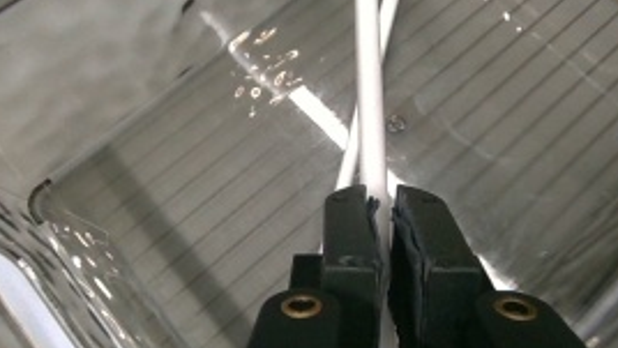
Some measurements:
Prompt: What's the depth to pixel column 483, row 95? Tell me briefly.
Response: It's 7.8 inches away.

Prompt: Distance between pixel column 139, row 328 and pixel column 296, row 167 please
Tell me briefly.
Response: ~3.2 inches

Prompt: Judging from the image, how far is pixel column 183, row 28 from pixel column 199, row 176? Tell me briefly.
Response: Around 2.2 inches.

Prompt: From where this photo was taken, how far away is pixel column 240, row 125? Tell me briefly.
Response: That's 8.0 inches.

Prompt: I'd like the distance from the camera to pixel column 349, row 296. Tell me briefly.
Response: It's roughly 2.9 inches from the lens.

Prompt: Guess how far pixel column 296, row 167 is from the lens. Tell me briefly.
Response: 7.7 inches, roughly.

